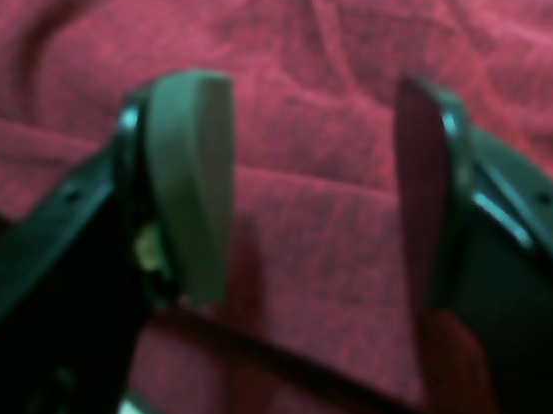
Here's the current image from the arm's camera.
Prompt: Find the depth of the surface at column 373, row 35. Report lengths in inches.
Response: It's about 5 in away.

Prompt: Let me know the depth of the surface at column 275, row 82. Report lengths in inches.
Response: Roughly 6 in from the viewpoint.

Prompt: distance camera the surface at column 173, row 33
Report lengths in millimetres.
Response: Approximately 157 mm.

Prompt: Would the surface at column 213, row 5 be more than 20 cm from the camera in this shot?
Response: no

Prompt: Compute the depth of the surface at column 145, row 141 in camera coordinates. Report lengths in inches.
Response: Around 3 in.

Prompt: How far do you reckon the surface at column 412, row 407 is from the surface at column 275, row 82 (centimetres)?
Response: The distance is about 8 cm.

